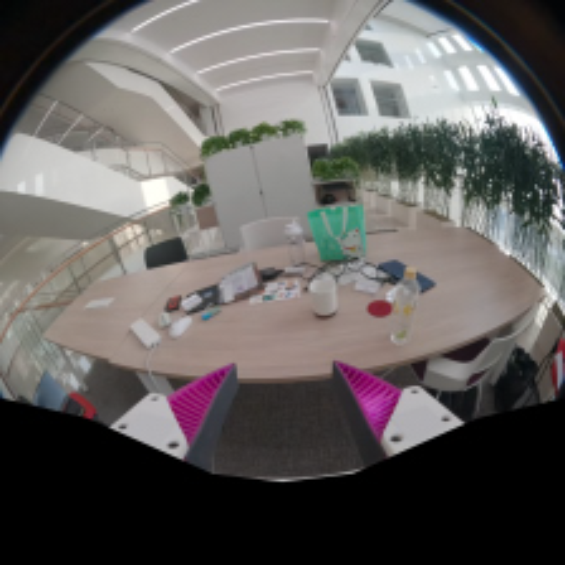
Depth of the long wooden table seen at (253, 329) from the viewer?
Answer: 0.74 metres
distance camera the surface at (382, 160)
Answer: 3.74 metres
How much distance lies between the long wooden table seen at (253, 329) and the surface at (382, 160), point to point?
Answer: 4.57 metres
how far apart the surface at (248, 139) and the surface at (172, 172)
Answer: 3.66 metres
